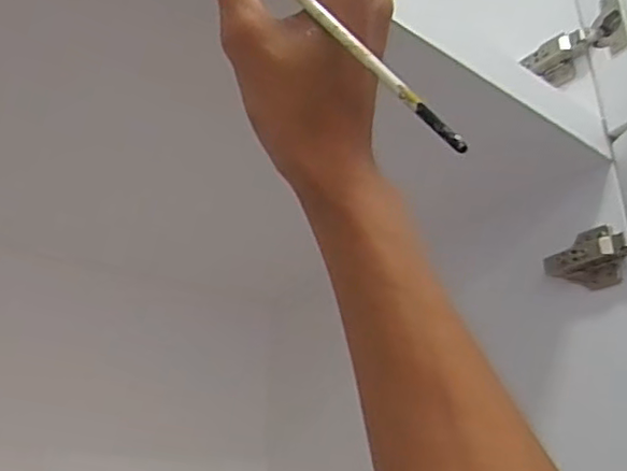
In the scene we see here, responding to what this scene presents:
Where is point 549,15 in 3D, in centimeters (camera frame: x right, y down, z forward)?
(23.9, -22.3, 66.9)

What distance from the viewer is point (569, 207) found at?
1.990ft

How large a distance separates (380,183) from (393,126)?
43.6 cm

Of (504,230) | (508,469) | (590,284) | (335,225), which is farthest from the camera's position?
(504,230)

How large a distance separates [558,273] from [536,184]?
9.6 centimetres

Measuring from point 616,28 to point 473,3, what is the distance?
168 mm

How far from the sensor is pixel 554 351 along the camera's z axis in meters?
0.583

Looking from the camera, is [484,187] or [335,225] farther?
[484,187]

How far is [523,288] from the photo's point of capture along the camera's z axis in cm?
62.5

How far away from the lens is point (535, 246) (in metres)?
0.624

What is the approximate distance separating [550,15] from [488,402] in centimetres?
54.1

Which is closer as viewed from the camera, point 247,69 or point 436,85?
point 247,69

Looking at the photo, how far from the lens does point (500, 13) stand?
0.700 m

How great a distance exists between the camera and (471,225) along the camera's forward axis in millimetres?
672

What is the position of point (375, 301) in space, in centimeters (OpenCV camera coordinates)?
(2.6, 2.7, 26.8)

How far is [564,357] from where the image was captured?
0.573 meters

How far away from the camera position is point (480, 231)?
665mm

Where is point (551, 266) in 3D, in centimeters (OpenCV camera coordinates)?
(21.3, 2.8, 58.5)

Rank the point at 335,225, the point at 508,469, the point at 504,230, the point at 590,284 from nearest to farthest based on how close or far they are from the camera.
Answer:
1. the point at 508,469
2. the point at 335,225
3. the point at 590,284
4. the point at 504,230

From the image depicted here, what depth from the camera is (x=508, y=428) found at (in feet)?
0.778

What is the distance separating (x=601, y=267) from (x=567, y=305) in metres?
0.050

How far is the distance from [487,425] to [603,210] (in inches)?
15.97

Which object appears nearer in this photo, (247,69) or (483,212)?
(247,69)
